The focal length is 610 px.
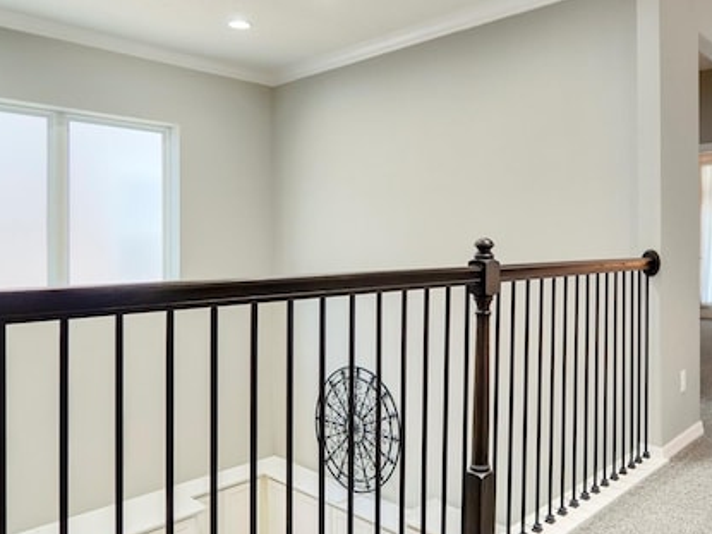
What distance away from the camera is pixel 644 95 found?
2910 mm

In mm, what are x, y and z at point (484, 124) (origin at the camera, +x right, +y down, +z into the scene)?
(866, -956, 4006)

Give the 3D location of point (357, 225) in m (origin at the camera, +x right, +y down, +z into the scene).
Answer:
(0.03, -0.34, 5.02)

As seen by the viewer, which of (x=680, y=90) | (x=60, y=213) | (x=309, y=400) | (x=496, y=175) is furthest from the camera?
(x=309, y=400)

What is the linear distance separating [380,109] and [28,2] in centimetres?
240

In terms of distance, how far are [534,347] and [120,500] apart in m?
2.85

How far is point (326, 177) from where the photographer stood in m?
5.30

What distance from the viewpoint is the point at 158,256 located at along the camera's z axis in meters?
5.28

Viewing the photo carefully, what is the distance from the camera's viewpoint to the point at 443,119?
4.28m

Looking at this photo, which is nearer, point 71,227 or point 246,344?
point 71,227

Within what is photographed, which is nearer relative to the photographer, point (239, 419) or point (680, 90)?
point (680, 90)

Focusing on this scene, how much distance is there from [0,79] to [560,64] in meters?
3.68

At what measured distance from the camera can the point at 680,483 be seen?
2.50m

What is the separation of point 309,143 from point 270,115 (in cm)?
66

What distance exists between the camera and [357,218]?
502 cm

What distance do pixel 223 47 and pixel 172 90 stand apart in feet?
1.90

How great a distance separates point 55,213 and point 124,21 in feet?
4.83

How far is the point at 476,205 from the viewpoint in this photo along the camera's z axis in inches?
161

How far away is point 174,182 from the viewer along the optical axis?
5310mm

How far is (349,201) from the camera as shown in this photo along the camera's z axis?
5093mm

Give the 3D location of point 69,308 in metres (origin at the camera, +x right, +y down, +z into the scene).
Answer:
(-0.49, 0.07, 1.12)

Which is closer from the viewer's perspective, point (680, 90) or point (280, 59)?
point (680, 90)

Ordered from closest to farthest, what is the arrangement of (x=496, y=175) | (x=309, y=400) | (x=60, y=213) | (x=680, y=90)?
1. (x=680, y=90)
2. (x=496, y=175)
3. (x=60, y=213)
4. (x=309, y=400)
